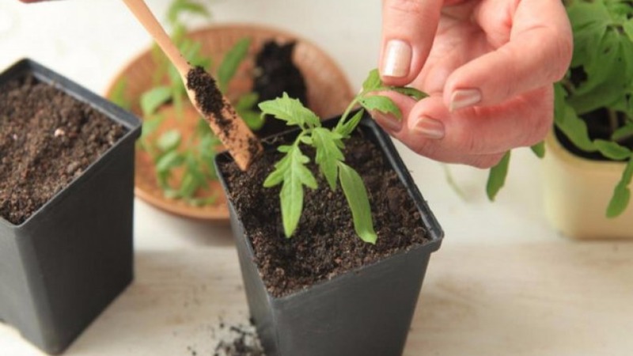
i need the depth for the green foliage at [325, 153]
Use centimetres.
That's 43.8 cm.
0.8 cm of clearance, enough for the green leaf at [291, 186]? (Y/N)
N
